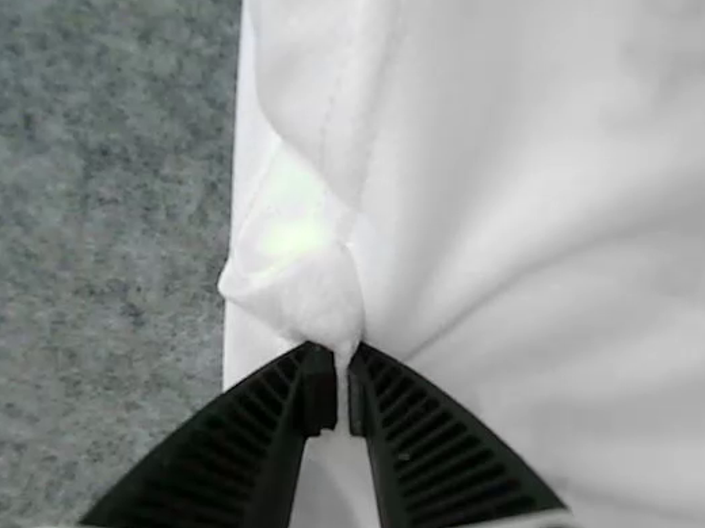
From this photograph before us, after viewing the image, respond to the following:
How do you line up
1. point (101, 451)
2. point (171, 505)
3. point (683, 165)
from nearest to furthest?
point (171, 505)
point (683, 165)
point (101, 451)

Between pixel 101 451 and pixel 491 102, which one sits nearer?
pixel 491 102

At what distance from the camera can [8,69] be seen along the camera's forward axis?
11.3 cm

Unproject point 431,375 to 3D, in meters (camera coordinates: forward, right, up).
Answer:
(0.120, 0.015, -0.022)

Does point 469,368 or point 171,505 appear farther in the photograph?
point 469,368

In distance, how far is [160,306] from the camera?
0.122 metres

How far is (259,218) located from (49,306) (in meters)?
0.046

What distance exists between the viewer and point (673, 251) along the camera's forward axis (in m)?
0.112

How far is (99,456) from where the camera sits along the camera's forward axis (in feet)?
0.429

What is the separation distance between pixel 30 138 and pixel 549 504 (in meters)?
0.108

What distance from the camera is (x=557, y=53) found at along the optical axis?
107 millimetres

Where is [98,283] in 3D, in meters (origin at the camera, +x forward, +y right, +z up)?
(0.122, -0.049, -0.004)

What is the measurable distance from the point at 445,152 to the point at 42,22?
0.076m

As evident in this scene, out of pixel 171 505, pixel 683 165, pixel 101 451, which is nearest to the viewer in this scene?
pixel 171 505

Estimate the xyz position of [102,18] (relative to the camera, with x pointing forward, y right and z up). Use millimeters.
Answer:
(110, -45, 44)

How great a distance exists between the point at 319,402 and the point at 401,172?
0.045 metres

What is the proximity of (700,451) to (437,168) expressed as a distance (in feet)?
0.247

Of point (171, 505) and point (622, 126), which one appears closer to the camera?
point (171, 505)

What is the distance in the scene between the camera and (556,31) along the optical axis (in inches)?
4.18

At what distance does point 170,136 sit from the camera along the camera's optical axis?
11.5 cm

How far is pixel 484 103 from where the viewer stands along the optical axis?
0.359 feet

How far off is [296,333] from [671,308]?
7.0 cm

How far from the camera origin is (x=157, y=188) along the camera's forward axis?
0.117 meters
